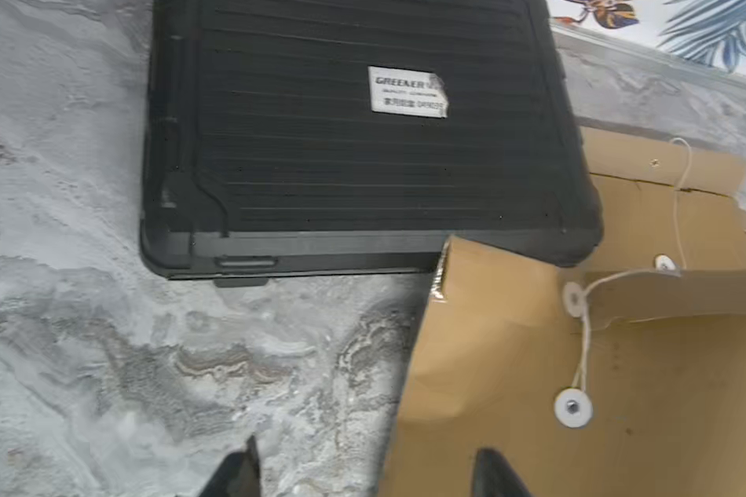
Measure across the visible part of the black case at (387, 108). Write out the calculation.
Real size ≈ 34.9 cm
Endpoints: (148, 99), (572, 115)
Apparent size = √((572 - 148)² + (115 - 99)²) = 424 px
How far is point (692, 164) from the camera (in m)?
0.600
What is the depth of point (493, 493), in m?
0.083
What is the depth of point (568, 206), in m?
0.433
